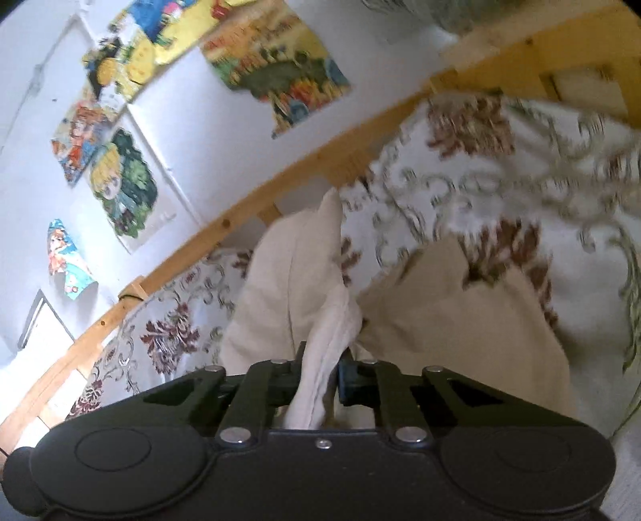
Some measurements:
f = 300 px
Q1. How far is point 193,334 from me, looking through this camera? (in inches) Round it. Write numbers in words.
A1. twenty-four inches

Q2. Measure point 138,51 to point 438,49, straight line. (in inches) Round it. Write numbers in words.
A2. thirty-four inches

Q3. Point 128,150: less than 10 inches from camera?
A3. no

